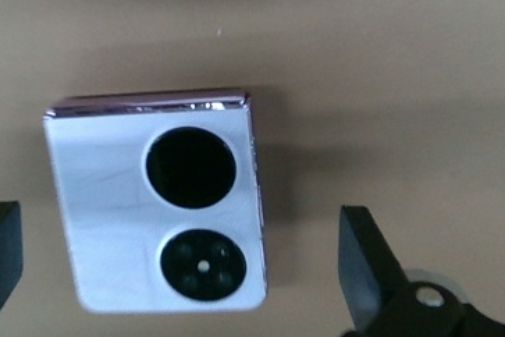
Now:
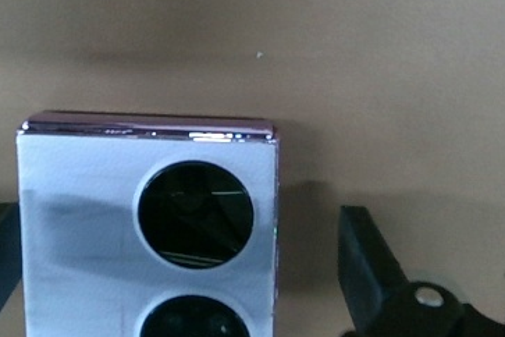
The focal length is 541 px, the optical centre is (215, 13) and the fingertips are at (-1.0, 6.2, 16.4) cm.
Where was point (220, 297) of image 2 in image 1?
[218, 228]
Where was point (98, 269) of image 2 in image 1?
[121, 216]
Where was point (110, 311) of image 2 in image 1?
[135, 246]
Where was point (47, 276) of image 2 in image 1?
[83, 225]
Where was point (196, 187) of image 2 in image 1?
[189, 145]
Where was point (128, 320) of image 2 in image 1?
[150, 252]
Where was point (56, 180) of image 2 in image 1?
[79, 151]
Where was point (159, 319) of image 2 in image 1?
[173, 250]
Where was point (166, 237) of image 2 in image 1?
[170, 186]
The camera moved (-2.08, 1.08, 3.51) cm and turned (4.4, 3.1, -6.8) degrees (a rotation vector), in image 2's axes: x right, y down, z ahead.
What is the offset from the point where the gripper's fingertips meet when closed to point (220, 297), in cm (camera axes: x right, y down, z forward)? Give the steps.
Match in image 1: (218, 228)
Lens distortion: small
With the camera's turn undone = (218, 228) rotated by (-4.4, -3.1, 6.8) degrees = (159, 275)
Shift in x = 159 - 220 = -61 px
Pixels from centre = 159 - 215 = -56 px
Depth = (focal length * move right - pixels from centre * move ahead) / shift = (541 * (-2.08) - (-56) * 3.51) / (-61) = (-1125.28 - (-196.56)) / (-61) = -928.72 / (-61) = 15.2 cm
Right of the camera = (x - centre x) * depth / focal length = (220 - 215) * 15.2 / 541 = 0.1 cm
Down from the camera = (y - centre y) * depth / focal length = (297 - 13) * 15.2 / 541 = 8.0 cm
From the fingertips = (right, down, depth) - fingertips = (0.1, 8.0, 15.2) - (-1.0, 6.2, 16.4) = (1.1, 1.8, -1.2) cm
Between the fingers? maybe
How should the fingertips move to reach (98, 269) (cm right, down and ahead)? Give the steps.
Match in image 1: (121, 216)
Lens distortion: small
With the camera's turn undone = (121, 216) rotated by (-4.4, -3.1, 6.8) degrees = (60, 253)
Shift in x = 60 - 98 = -38 px
Pixels from centre = 60 - 215 = -155 px
Depth = (focal length * move right - pixels from centre * move ahead) / shift = (541 * (-2.08) - (-155) * 3.51) / (-38) = (-1125.28 - (-544.05)) / (-38) = -581.23 / (-38) = 15.3 cm
Right of the camera = (x - centre x) * depth / focal length = (98 - 215) * 15.3 / 541 = -3.3 cm
Down from the camera = (y - centre y) * depth / focal length = (269 - 13) * 15.3 / 541 = 7.2 cm
From the fingertips = (right, down, depth) - fingertips = (-3.3, 7.2, 15.3) - (-1.0, 6.2, 16.4) = (-2.3, 1.0, -1.1) cm
Between the fingers? maybe
